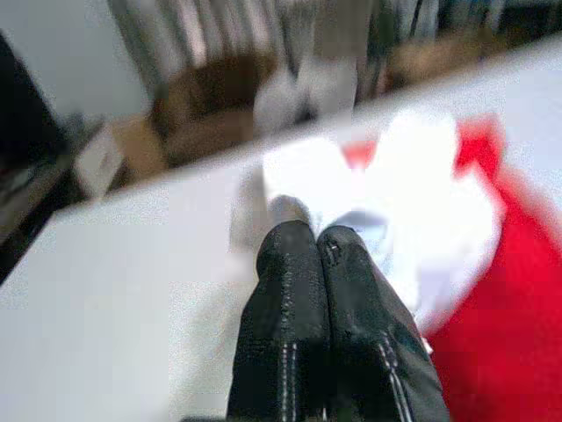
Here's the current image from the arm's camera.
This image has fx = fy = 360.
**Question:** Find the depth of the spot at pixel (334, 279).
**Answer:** Roughly 2.7 in

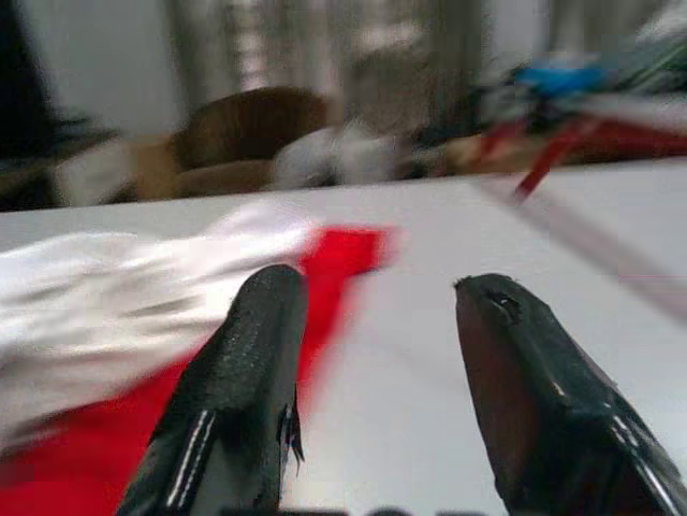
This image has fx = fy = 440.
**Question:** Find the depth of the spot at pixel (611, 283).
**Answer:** Roughly 15.1 in

